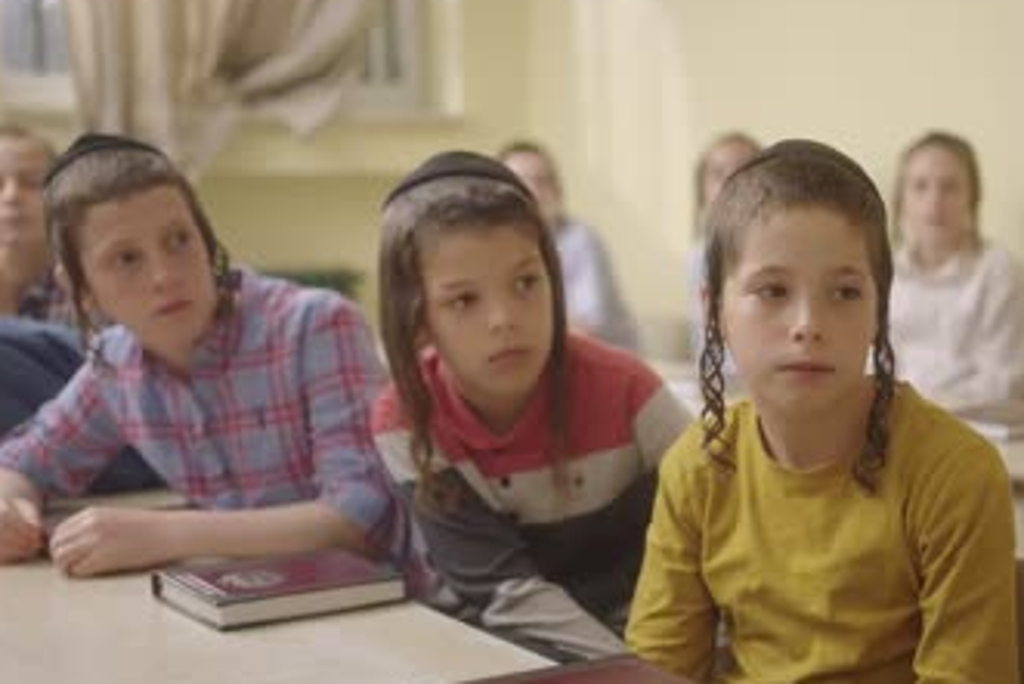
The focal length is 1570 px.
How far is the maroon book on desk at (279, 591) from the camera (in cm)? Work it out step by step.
Endpoints: (154, 597), (404, 580)
Real size: about 27.1 cm
Size in pixels = sqrt((404 - 154)^2 + (597 - 580)^2) = 251 px
Depth = focal length * real size / size in pixels = 1570 * 27.1 / 251 = 169.5 cm
